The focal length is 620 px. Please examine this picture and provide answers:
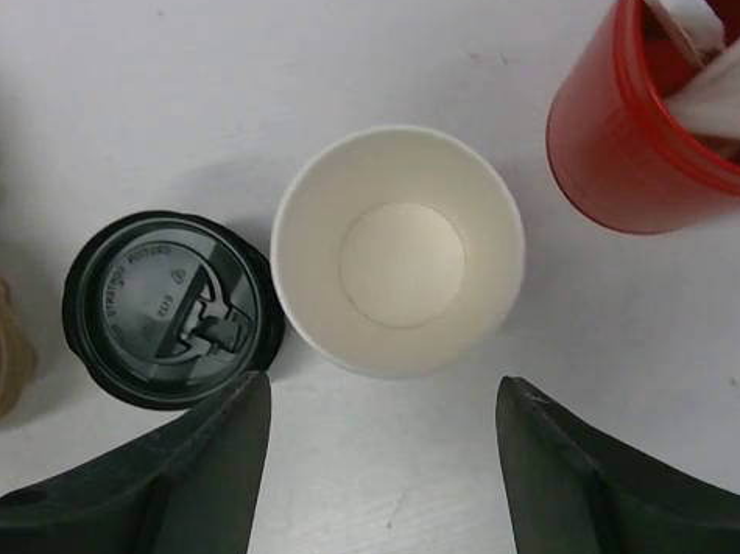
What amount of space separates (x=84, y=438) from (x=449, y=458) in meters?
0.21

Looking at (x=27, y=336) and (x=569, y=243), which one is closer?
(x=569, y=243)

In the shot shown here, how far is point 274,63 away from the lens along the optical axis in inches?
13.99

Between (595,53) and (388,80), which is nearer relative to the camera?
(595,53)

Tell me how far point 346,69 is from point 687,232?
0.686 ft

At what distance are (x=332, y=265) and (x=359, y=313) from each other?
0.03m

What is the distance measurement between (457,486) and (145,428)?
183mm

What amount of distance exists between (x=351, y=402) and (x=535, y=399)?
0.23m

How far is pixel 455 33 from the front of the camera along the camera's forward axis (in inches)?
13.59

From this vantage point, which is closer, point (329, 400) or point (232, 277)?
point (232, 277)

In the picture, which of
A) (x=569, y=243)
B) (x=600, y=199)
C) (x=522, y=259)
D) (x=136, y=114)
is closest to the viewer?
(x=522, y=259)

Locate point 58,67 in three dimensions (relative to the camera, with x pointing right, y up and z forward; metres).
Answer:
(-0.181, 0.122, 0.369)

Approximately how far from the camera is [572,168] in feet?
0.98

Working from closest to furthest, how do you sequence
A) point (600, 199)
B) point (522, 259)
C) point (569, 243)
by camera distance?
point (522, 259) → point (600, 199) → point (569, 243)

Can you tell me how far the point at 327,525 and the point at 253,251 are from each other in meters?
0.16

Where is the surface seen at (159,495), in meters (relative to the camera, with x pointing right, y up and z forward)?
(-0.028, -0.029, 0.080)

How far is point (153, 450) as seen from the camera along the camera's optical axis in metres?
0.09

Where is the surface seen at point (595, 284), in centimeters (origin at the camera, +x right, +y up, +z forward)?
(12.4, -0.4, 33.3)

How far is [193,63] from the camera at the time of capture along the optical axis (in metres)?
0.36

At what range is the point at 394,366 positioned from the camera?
225mm

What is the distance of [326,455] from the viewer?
0.35 metres

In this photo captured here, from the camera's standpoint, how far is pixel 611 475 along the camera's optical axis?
3.26 inches

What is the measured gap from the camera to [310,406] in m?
0.35
